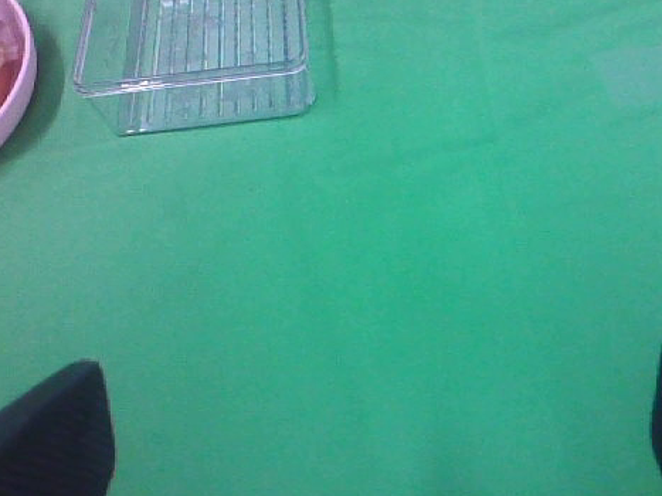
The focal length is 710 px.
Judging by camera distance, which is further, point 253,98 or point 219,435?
point 253,98

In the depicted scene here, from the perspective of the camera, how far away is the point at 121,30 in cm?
47.4

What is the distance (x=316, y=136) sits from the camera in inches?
16.31

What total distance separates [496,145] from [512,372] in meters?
0.14

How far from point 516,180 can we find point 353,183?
90mm

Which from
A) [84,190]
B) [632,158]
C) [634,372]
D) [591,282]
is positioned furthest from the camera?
[84,190]

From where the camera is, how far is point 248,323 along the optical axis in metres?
0.36

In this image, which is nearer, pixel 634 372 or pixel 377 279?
pixel 634 372

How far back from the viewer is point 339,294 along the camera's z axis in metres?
0.36

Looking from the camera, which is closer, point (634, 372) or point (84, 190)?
point (634, 372)

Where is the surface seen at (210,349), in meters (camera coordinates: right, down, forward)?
(-0.059, 0.049, 0.353)

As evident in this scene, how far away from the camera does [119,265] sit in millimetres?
383

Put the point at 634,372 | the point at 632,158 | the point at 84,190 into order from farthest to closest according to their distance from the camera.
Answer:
1. the point at 84,190
2. the point at 632,158
3. the point at 634,372

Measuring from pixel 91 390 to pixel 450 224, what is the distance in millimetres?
279

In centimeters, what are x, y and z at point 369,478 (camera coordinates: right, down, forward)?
(1.7, 10.0, 31.4)

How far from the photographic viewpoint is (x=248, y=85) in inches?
16.10

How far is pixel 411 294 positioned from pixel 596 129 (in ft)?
0.49

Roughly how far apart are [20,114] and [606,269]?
344 mm

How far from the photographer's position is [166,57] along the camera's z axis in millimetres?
459

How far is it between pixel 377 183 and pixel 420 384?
0.387ft

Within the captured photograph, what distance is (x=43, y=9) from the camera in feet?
1.62

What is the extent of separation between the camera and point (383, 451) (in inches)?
12.55

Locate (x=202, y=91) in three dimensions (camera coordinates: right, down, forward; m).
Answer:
(-0.074, -0.090, 0.409)
